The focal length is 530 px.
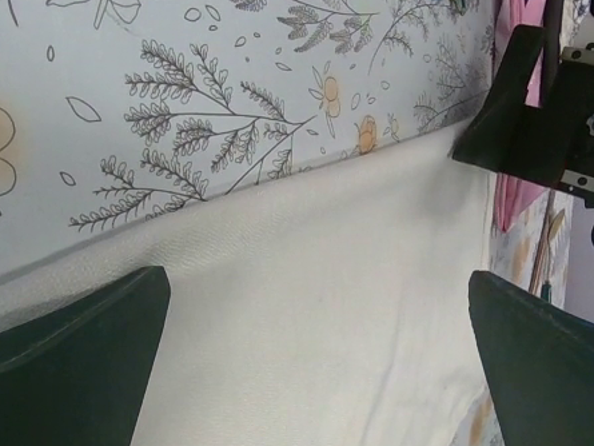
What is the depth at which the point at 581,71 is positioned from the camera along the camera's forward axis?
338mm

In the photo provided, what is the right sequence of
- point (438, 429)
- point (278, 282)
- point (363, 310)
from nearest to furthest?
point (278, 282), point (363, 310), point (438, 429)

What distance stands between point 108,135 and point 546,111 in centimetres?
30.3

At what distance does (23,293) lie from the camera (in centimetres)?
12.4

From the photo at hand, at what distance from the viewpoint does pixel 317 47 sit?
209 mm

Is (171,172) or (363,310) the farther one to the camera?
(363,310)

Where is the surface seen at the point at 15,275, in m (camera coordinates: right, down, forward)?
(-0.065, 0.012, 0.123)

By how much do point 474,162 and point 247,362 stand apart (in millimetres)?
207

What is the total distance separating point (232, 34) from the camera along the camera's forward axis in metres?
0.171

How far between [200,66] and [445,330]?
0.266 metres

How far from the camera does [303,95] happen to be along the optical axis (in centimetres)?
20.6

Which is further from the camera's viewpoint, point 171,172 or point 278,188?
point 278,188

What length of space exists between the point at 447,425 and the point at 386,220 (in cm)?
20.9

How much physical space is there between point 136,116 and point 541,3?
0.455 meters

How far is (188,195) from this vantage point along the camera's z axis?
16.4 centimetres

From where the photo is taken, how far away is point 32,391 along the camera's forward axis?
0.085 metres

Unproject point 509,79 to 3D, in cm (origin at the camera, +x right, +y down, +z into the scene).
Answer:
(13.9, -9.4, 33.5)

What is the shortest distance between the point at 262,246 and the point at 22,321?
86mm

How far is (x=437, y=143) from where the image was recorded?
31.2 cm

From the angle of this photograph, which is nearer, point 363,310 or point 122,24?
point 122,24

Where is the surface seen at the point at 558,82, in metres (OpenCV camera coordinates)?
(0.179, -0.096, 0.348)

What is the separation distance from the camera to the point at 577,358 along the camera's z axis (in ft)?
0.281

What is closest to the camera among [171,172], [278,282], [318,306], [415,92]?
[171,172]
